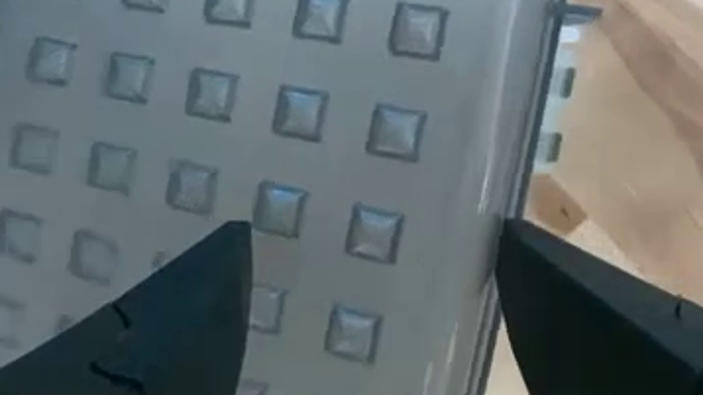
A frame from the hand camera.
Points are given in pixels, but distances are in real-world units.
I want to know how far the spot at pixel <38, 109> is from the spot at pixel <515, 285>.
About 90 mm

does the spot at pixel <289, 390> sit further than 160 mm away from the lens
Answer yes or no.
No

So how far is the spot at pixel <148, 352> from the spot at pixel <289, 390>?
About 51 mm

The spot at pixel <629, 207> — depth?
About 163 mm

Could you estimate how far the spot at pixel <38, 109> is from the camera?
About 115 mm

